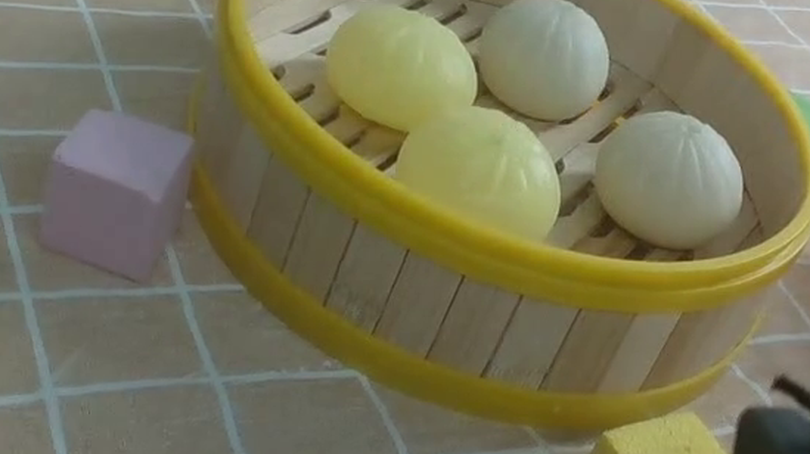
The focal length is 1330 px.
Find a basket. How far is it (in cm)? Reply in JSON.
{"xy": [570, 333], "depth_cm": 39.4}
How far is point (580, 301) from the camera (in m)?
0.386
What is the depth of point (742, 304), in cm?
41.7
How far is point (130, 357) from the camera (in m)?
0.389
